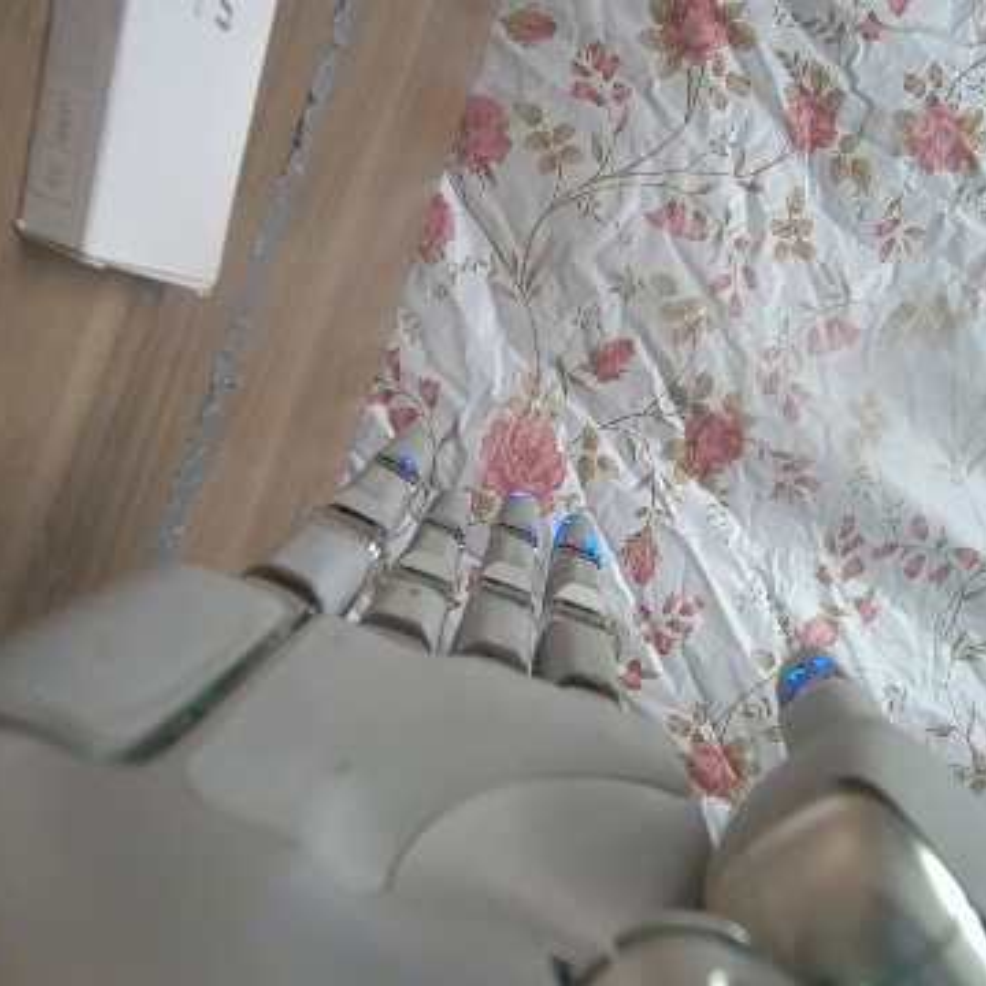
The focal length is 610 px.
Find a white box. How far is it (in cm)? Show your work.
Location: (146, 135)
Edges: (39, 104), (245, 149)
Span in the image = sqrt((245 - 39)^2 + (149 - 104)^2) = 211 px
Real span ≈ 5.5 cm
Distance = focal length * real span / span in the image = 610 * 5.5 / 211 = 15.9 cm
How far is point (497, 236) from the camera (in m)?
0.535
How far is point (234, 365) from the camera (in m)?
0.264
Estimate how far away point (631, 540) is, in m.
0.547
